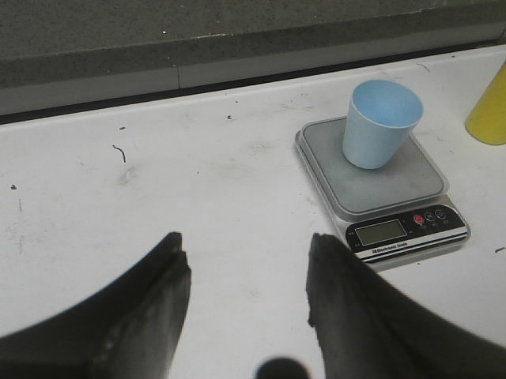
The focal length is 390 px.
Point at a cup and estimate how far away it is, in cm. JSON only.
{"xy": [385, 110], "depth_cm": 44.6}
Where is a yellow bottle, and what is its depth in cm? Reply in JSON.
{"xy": [485, 122], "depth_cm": 53.7}
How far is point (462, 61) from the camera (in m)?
0.671
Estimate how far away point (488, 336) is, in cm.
38.2
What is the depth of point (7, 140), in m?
0.497
